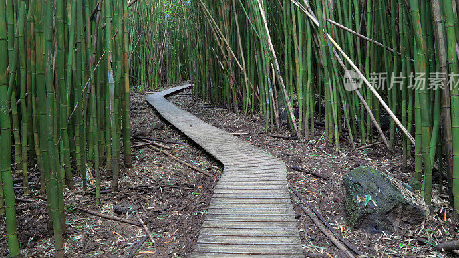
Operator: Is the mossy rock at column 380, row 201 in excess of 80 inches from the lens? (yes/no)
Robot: Yes.
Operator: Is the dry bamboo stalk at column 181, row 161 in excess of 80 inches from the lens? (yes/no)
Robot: Yes.
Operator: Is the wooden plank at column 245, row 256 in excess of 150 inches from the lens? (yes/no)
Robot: No.
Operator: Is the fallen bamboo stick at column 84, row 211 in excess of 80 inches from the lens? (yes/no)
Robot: Yes.
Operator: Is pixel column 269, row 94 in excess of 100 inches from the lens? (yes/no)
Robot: Yes.
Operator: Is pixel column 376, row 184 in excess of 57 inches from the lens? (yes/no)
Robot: Yes.
